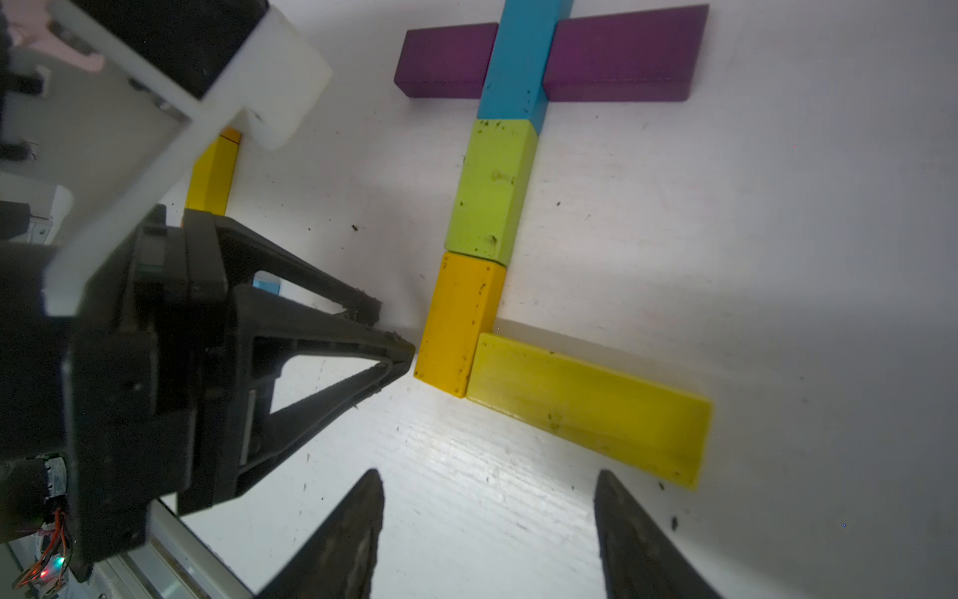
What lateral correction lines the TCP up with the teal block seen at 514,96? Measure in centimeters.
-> 1.4 centimeters to the right
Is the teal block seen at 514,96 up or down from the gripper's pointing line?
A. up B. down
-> A
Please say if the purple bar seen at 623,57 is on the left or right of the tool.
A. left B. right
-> B
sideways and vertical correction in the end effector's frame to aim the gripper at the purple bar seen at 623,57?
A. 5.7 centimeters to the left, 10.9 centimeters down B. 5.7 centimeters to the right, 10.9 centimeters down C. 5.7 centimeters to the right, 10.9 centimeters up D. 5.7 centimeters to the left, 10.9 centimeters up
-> C
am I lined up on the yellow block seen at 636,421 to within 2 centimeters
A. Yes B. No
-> B
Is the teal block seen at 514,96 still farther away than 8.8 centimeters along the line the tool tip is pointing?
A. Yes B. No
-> A
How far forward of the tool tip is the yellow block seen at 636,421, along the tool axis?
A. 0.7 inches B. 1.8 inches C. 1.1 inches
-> C
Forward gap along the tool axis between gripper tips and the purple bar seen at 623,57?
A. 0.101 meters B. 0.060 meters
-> A
